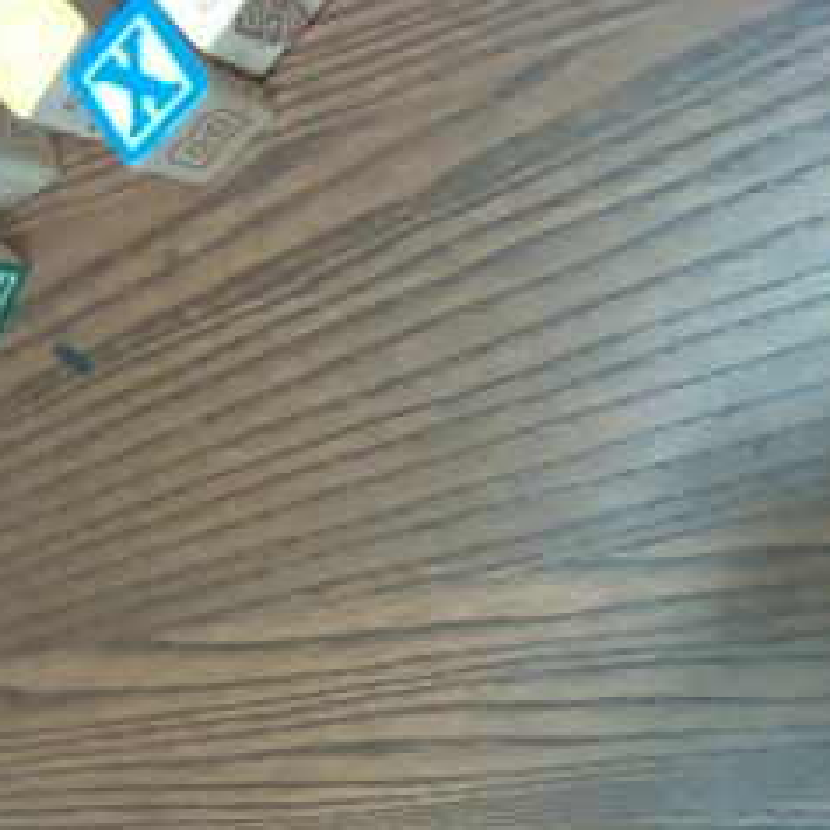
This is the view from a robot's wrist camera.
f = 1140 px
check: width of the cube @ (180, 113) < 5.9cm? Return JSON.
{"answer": true}
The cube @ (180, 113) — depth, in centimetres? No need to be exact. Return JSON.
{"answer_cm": 26}
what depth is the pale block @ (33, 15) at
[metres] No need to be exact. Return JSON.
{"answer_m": 0.27}
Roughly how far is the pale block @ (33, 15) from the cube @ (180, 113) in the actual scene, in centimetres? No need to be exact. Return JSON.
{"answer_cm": 5}
